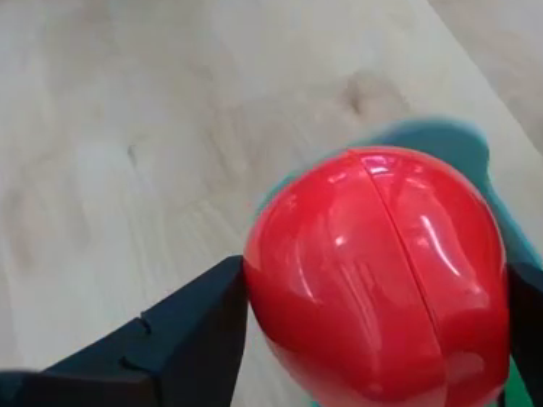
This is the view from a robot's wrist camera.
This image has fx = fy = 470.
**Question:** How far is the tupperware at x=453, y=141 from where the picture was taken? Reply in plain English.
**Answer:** The distance from the camera to the tupperware at x=453, y=141 is 241 mm.

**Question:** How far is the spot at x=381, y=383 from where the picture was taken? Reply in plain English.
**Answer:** The distance from the camera to the spot at x=381, y=383 is 79 mm.

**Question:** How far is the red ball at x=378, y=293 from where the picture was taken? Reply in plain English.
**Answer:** The distance from the camera to the red ball at x=378, y=293 is 82 mm.

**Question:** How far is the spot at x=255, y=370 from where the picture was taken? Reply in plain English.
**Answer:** The distance from the camera to the spot at x=255, y=370 is 225 mm.

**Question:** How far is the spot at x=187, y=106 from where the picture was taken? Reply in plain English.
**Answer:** The distance from the camera to the spot at x=187, y=106 is 294 mm.

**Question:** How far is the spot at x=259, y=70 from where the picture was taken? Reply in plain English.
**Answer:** The distance from the camera to the spot at x=259, y=70 is 293 mm.

